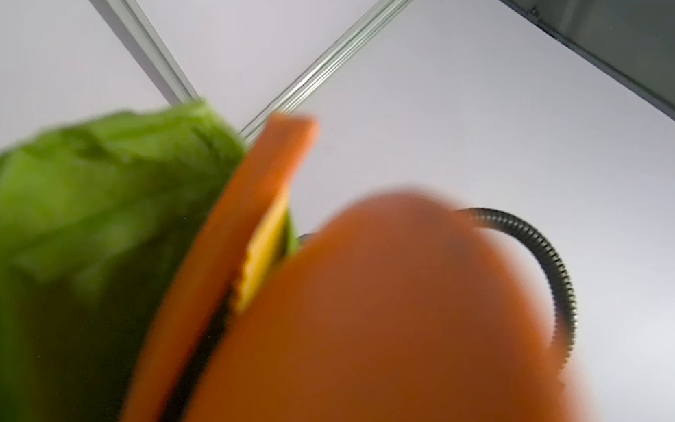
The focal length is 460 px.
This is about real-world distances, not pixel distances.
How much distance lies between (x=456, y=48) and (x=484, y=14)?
7.5 centimetres

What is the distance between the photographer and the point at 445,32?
961 mm

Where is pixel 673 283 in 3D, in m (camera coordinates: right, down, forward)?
(0.475, 0.107, 0.804)

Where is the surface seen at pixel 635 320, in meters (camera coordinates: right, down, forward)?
(0.427, 0.158, 0.796)

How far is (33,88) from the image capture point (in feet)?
1.817

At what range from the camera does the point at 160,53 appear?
2.123 feet

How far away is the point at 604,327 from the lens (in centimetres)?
79.9

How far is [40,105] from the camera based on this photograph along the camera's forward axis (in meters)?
0.576

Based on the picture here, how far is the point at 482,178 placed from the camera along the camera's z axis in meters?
0.881

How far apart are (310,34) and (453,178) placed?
349 millimetres

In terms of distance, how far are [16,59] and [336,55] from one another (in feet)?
1.914

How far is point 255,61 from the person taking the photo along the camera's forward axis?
81.9cm

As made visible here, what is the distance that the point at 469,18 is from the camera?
960 millimetres

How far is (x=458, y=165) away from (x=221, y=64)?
1.450 ft

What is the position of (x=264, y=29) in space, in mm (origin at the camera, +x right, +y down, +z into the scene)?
(-128, -278, 786)

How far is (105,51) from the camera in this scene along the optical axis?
603 millimetres

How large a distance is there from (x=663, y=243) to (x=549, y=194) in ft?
0.528
